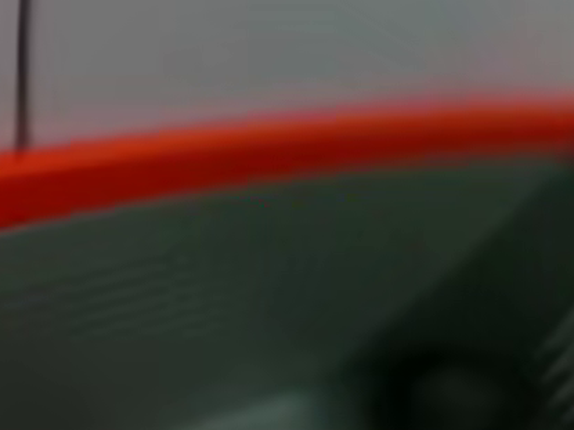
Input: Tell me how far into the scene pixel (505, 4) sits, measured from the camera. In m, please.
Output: 0.285 m.
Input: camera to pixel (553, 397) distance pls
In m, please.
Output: 0.433 m.
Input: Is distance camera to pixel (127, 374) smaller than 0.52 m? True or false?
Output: True.
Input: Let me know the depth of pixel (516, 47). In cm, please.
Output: 30.6 cm.
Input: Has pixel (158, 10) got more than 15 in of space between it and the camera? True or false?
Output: False.
